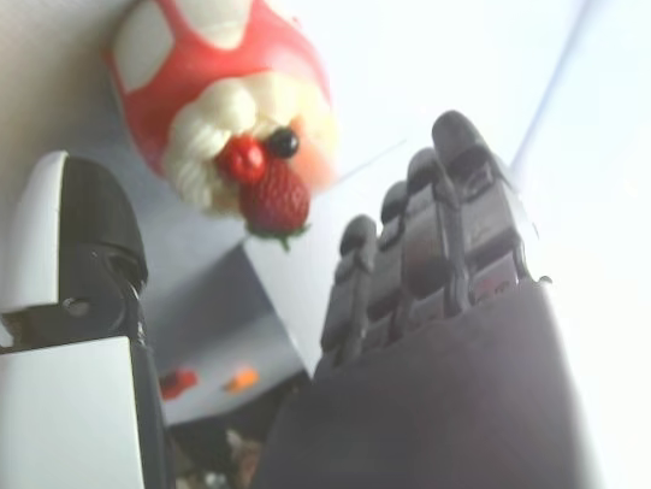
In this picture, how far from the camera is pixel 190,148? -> roughly 11.2 cm
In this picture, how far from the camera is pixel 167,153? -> roughly 11.7 cm
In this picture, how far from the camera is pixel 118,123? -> roughly 15.1 cm
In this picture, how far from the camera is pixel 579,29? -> roughly 27.3 cm
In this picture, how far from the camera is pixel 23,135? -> roughly 13.7 cm
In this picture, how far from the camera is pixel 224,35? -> roughly 11.1 cm
